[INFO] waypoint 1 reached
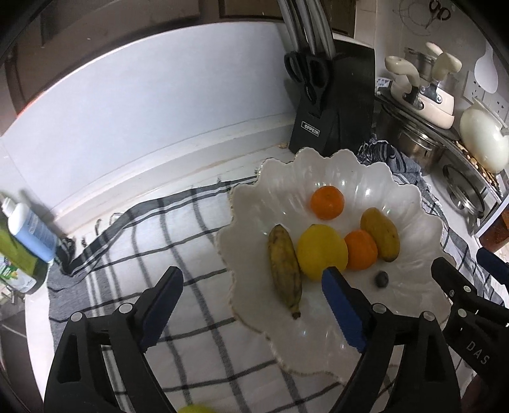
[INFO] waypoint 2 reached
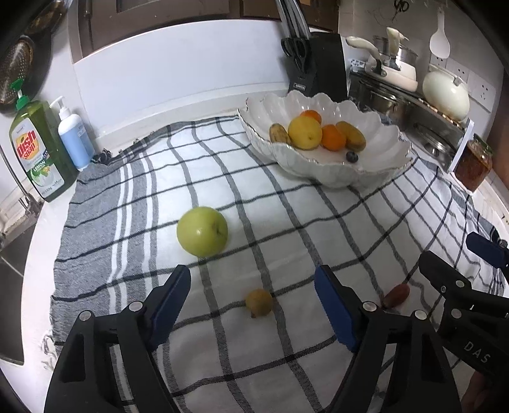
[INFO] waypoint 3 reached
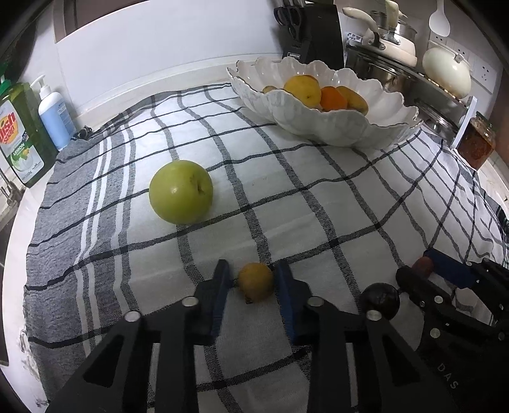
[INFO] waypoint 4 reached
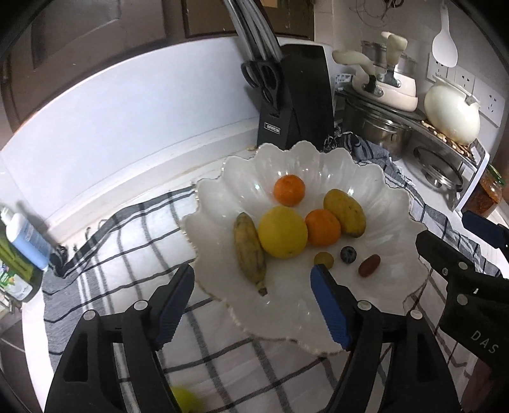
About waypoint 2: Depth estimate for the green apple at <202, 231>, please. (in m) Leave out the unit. 0.164
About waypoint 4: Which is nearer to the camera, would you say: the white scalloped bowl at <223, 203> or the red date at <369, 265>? red date
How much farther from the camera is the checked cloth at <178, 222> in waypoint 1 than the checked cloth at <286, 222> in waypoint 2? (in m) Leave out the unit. 0.053
